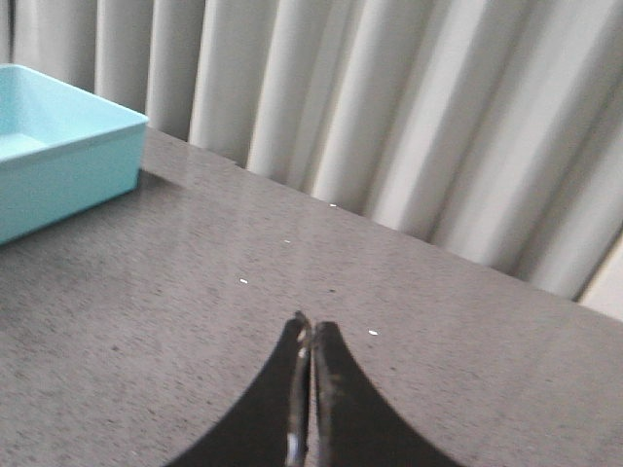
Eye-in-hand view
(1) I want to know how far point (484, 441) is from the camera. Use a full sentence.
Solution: Seen from the camera, point (484, 441) lies at a depth of 42.1 centimeters.
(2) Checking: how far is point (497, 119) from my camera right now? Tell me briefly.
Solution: Judging by eye, point (497, 119) is 64.8 centimeters from the camera.
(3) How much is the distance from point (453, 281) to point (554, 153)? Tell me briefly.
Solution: The distance of point (453, 281) from point (554, 153) is about 20.7 centimeters.
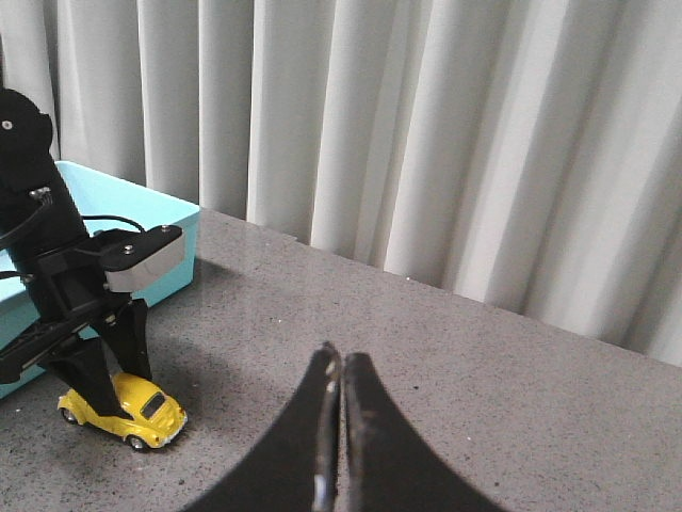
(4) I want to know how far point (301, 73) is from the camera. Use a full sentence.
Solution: Seen from the camera, point (301, 73) lies at a depth of 70.4 centimeters.
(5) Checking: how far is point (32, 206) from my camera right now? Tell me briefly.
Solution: Judging by eye, point (32, 206) is 37.0 centimeters from the camera.
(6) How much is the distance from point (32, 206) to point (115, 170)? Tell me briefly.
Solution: The distance of point (32, 206) from point (115, 170) is about 60.9 centimeters.
